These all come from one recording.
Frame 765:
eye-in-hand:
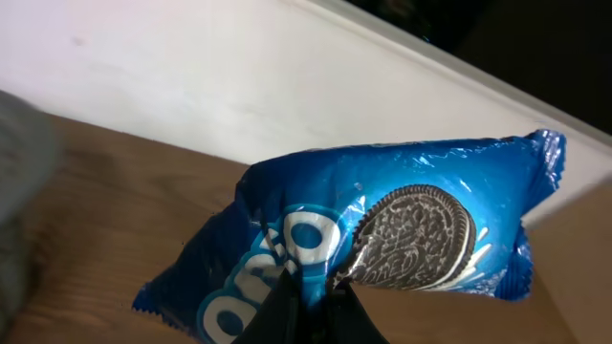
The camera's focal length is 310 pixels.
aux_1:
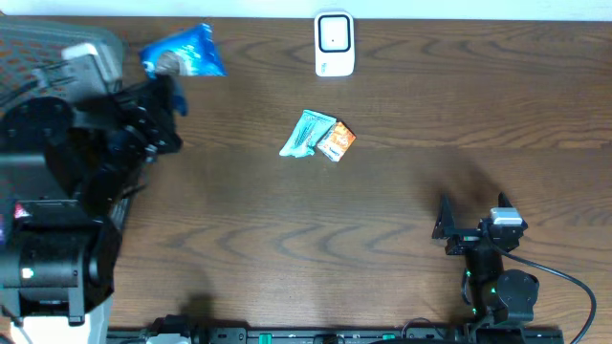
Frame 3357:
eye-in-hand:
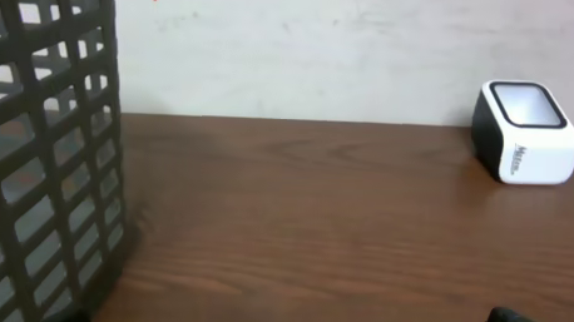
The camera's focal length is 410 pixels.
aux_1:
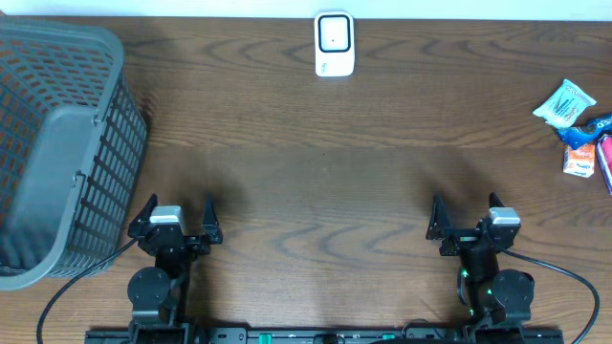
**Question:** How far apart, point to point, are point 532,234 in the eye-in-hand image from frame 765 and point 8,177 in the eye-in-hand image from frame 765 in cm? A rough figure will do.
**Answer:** about 125 centimetres

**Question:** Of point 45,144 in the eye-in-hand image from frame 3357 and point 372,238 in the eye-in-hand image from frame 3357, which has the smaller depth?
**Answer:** point 45,144 in the eye-in-hand image from frame 3357

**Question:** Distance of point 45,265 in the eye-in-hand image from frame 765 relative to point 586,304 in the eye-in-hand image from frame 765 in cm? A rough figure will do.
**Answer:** about 122 centimetres

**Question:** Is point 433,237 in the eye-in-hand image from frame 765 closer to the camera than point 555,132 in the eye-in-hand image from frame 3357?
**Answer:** yes

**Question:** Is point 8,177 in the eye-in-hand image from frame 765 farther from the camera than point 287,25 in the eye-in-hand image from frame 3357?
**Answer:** no

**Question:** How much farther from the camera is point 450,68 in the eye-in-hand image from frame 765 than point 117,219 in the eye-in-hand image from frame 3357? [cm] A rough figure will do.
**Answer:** 26 centimetres

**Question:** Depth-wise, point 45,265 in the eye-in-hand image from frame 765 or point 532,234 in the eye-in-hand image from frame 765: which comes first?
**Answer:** point 45,265 in the eye-in-hand image from frame 765

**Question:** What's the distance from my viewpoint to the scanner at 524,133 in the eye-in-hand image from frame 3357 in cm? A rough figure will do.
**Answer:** about 45 centimetres

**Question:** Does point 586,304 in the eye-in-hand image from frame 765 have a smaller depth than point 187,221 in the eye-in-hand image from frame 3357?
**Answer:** no

